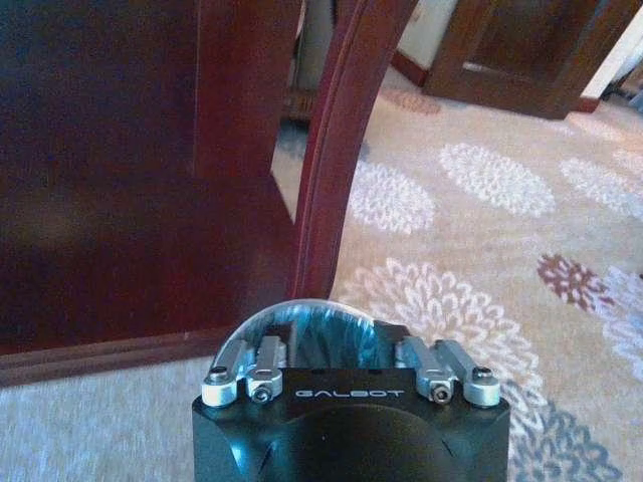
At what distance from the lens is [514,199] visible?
4.350 feet

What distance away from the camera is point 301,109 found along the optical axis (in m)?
1.191

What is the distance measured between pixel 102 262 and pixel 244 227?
0.261 meters

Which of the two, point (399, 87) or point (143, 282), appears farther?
point (399, 87)

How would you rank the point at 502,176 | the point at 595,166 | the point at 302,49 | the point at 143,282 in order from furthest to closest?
the point at 595,166 > the point at 502,176 > the point at 302,49 > the point at 143,282

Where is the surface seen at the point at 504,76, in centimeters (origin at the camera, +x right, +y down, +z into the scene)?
(90.5, -80.7, 188.5)

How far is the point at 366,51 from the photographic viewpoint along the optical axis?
1.414 ft

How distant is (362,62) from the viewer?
0.440 metres

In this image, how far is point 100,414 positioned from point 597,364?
0.963m

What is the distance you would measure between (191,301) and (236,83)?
0.430m

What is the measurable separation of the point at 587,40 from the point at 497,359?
181.9 cm

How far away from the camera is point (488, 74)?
1.874 m

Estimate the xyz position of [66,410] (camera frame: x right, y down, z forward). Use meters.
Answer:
(-0.351, 0.234, 0.546)

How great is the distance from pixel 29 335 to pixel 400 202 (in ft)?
2.993

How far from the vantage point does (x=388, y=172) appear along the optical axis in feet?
4.117

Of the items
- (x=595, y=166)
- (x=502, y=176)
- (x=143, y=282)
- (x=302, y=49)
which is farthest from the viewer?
(x=595, y=166)

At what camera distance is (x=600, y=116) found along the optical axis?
7.862 feet

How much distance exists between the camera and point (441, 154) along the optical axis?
145.6cm

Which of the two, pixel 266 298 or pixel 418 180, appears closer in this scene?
pixel 266 298

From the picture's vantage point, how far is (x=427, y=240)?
1033 millimetres

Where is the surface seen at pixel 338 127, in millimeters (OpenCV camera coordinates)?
(26, -146, 492)

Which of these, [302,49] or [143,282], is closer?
[143,282]

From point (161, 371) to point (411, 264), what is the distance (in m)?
0.596
